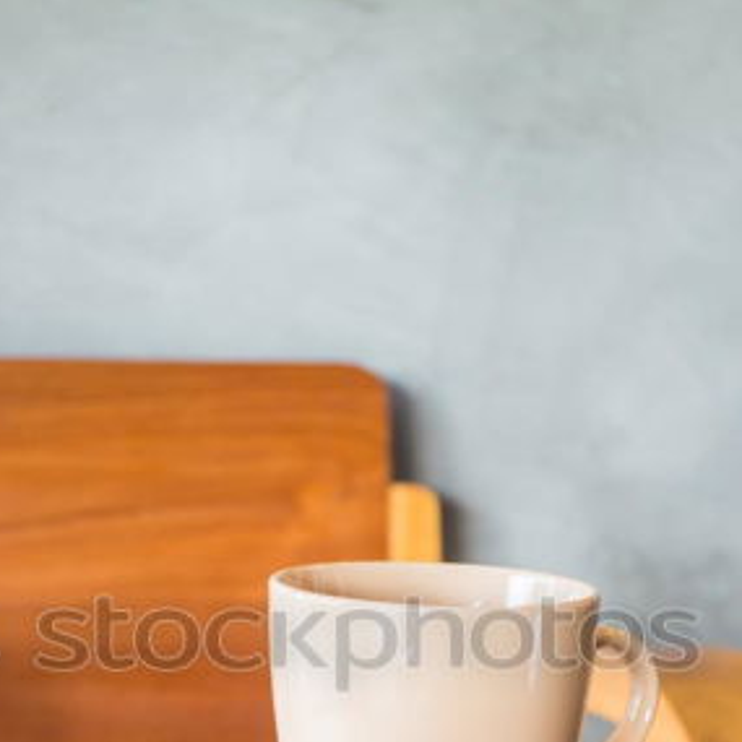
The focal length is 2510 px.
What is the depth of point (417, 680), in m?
0.63
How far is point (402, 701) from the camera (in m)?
0.63
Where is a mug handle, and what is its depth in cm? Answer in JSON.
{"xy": [628, 722], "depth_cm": 67.6}
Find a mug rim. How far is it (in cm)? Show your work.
Location: (376, 563)
Edge pixels: (269, 576), (597, 589)
Span in the image = √((597 − 269)² + (589 − 576)²) = 328 px
True span ≈ 8.7 cm
Depth = focal length × true span ÷ span in the image = 2510 × 8.7 ÷ 328 = 66.6 cm
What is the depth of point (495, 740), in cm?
63.7
